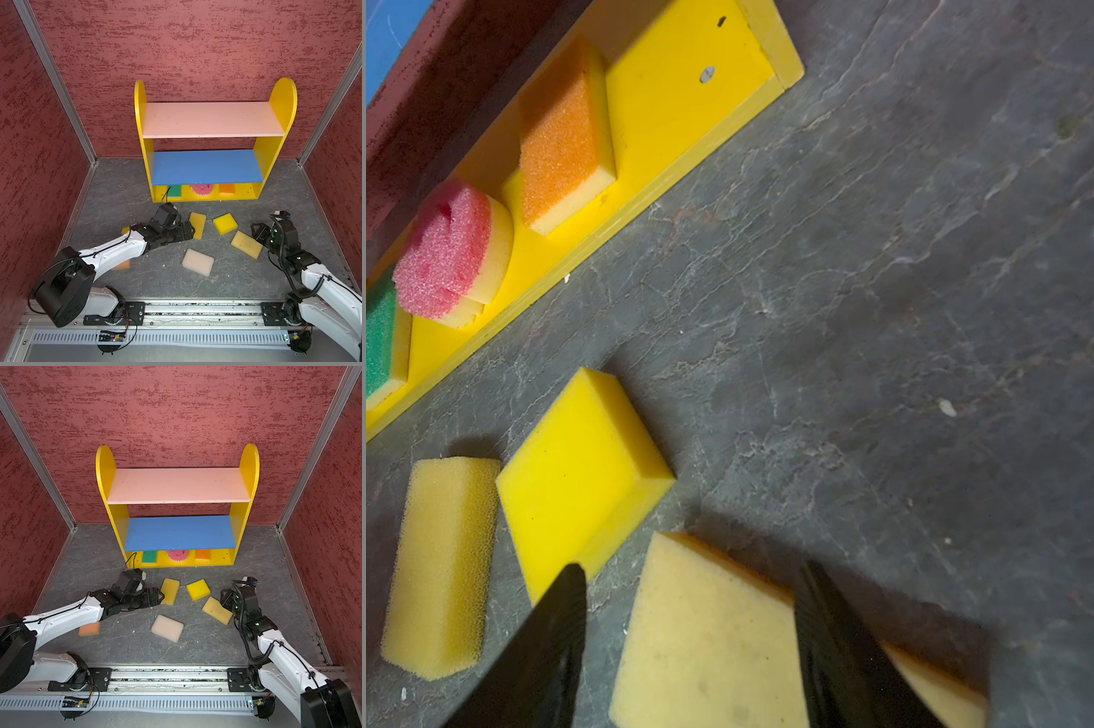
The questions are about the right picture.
Tell me the horizontal and vertical moves to align the end effector with the orange sponge at pixel (563, 141).
(a) right: 7.2 centimeters and down: 7.3 centimeters
(b) left: 7.2 centimeters and up: 7.3 centimeters
(c) left: 7.2 centimeters and down: 7.3 centimeters
(d) right: 7.2 centimeters and up: 7.3 centimeters
b
what sideways move puts the gripper in line with the tan sponge at pixel (708, 647)?
right: 1.1 centimeters
How far in front of the tool tip does the tan sponge at pixel (708, 647) sit along the gripper's axis, ignoring sideways offset?
(a) 2.8 centimeters
(b) 1.3 centimeters
(c) 0.6 centimeters
(d) 0.3 centimeters
a
Before grasping the round pink sponge at pixel (445, 252), what lateral and vertical alignment move is needed?
(a) left: 16.0 centimeters and up: 0.8 centimeters
(b) right: 16.0 centimeters and up: 0.8 centimeters
a
Is the green sponge at pixel (377, 343) less than 20 centimeters from the gripper's fingertips?
(a) No
(b) Yes
a
how far away is the round pink sponge at pixel (445, 252) from the camera in this shot
(a) 17.9 centimeters
(b) 29.6 centimeters
b
